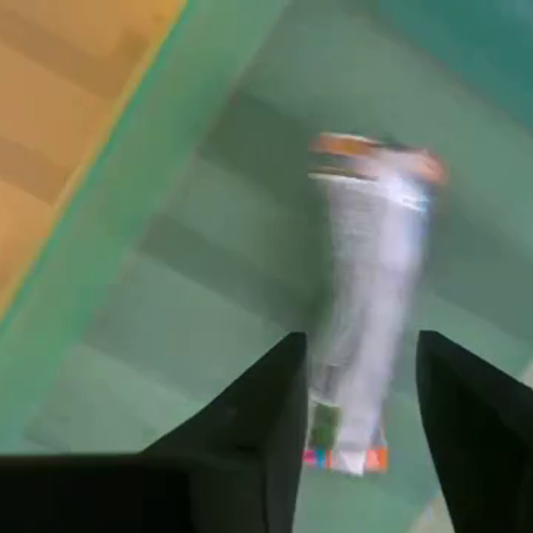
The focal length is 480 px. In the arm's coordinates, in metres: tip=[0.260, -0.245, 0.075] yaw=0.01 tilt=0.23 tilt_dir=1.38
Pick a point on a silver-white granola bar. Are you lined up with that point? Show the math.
Silver-white granola bar: pixel (366, 253)
Going straight down, the gripper lands at: (339, 302)
Offset right in the image: about 0.008 m
Offset up in the image: about 0.016 m
Image right, in the arm's axes = (cos(yaw), sin(yaw)) = (cos(0.01), sin(0.01)) = (1.000, 0.010)
Image up, in the arm's axes = (-sin(yaw), cos(yaw)) = (-0.010, 1.000)
Move = offset right * image right + offset up * image up = 0.008 * (1.000, 0.010) + 0.016 * (-0.010, 1.000) = (0.008, 0.016) m
New position = tip + move = (0.260, -0.245) + (0.008, 0.016) = (0.268, -0.229) m
Distance to move = sqrt(0.008^2 + 0.016^2) = 0.018 m
Lined up (within 0.02 m)? 0.018 < 0.02, so yes
